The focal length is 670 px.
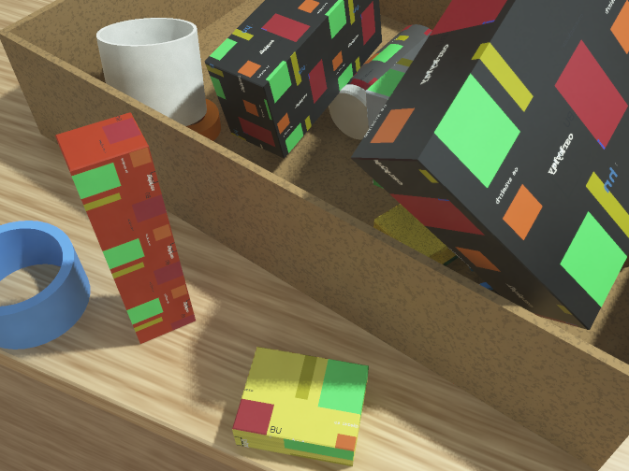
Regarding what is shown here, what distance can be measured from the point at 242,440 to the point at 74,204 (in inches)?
11.59

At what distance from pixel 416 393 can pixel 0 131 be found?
50.0cm

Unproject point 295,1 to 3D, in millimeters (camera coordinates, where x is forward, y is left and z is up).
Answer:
(589, 17, 206)

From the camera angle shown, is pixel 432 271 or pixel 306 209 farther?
pixel 306 209

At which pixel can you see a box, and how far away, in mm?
[129, 221], 439 mm

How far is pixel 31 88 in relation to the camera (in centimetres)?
63.9

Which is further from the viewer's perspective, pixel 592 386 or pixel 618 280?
pixel 618 280

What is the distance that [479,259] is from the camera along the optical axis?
425mm

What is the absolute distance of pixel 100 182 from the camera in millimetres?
405

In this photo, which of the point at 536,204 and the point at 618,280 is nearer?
the point at 536,204

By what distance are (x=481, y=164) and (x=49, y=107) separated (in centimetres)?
44.8

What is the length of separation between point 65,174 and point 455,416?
432mm

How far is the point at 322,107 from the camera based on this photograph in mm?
634

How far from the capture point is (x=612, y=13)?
1.323 feet

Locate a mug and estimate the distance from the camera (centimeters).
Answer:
[155, 65], 59.7 centimeters

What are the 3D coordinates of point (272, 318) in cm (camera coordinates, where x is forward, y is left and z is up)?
(55.3, 3.4, -6.8)

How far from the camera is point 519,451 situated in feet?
1.56

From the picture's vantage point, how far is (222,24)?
81.9 cm

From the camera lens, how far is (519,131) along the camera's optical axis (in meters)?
0.38
